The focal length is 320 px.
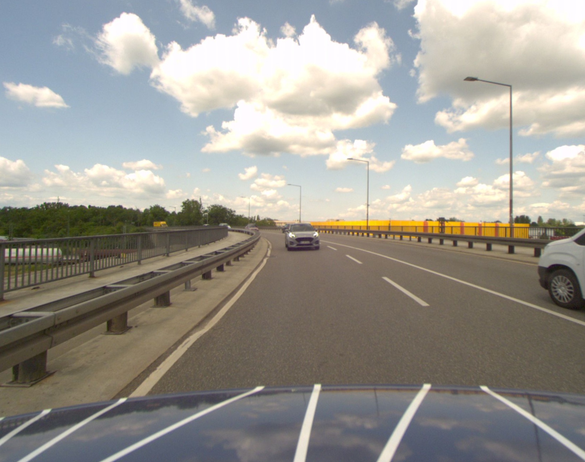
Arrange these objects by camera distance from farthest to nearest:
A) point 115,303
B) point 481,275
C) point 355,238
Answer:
1. point 355,238
2. point 481,275
3. point 115,303

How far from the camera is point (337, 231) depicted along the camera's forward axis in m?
38.3

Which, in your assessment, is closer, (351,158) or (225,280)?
(225,280)

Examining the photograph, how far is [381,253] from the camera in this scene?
15.7m

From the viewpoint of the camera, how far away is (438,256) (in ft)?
44.7

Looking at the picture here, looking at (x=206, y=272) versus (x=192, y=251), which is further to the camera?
(x=192, y=251)

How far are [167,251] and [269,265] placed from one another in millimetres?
3920

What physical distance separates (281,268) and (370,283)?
14.3 ft

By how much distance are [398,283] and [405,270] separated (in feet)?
7.70

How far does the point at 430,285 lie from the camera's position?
26.0 ft

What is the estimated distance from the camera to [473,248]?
15532 millimetres

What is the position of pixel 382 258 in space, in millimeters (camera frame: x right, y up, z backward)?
(3890, -1170, -13549)

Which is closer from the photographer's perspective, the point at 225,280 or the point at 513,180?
the point at 225,280

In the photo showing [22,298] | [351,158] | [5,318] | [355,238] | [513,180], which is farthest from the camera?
[351,158]

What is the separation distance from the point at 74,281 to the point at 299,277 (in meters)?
5.55

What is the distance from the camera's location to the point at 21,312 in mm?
5864

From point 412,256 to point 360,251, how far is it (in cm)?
344

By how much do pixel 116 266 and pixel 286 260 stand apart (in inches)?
268

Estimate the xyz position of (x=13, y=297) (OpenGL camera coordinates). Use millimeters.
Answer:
(-4899, -1168, -6205)

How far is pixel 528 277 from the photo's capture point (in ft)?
27.4

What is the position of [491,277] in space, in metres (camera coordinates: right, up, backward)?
(5.54, -1.29, -8.56)

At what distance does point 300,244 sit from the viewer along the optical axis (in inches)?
672

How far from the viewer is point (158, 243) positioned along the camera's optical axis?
12102mm
